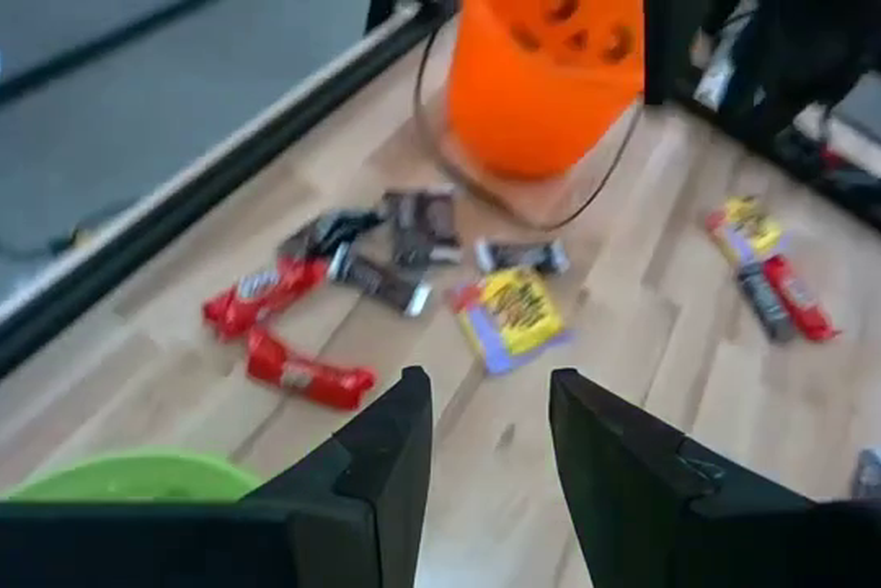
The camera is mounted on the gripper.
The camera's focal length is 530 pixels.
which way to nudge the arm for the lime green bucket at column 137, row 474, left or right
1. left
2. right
1
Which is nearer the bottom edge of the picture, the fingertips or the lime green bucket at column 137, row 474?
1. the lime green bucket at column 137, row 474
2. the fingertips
1
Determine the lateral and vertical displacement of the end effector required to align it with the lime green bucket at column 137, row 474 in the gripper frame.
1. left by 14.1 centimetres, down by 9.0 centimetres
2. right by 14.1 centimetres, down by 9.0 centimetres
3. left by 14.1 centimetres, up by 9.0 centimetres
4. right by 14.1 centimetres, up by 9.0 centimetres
1
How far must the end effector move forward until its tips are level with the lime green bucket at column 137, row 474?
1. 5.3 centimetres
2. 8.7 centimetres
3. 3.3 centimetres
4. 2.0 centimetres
2
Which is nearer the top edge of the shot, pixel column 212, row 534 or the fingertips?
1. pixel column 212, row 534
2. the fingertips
2
